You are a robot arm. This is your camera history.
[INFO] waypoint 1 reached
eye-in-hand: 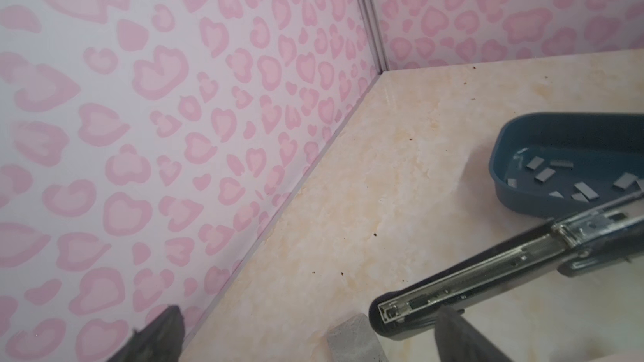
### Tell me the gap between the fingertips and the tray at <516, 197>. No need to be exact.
41cm.

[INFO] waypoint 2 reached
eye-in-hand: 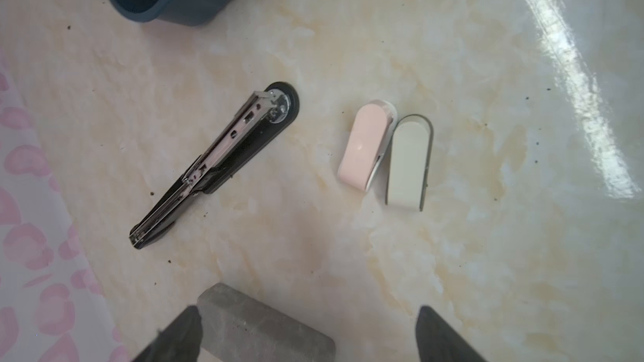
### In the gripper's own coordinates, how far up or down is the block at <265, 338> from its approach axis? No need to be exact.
The block at <265, 338> is 17cm down.

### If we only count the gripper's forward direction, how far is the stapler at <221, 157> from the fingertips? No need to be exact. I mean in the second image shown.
Approx. 17cm.

